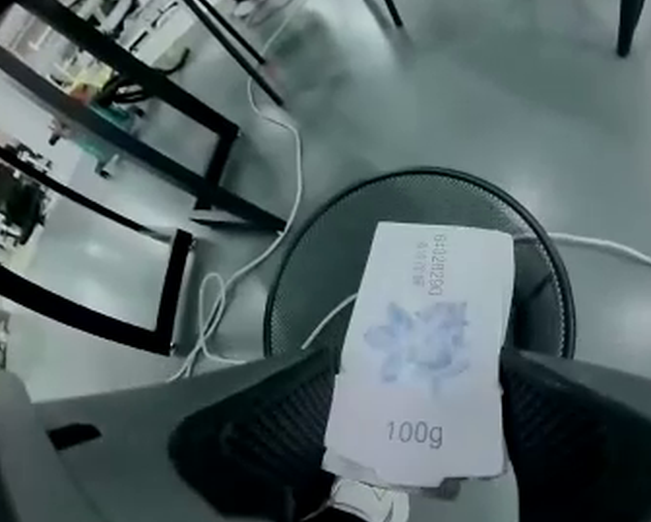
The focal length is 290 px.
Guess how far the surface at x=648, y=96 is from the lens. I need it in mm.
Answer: Estimated at 272 mm.
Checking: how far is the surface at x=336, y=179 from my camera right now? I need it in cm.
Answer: The depth is 60.8 cm.
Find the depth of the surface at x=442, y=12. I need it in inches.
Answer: It's roughly 23.4 in from the lens.
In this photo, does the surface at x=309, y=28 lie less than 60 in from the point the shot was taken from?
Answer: Yes
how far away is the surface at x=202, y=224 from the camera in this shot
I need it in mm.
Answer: It's 816 mm away.
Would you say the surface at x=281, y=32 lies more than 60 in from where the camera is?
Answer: No
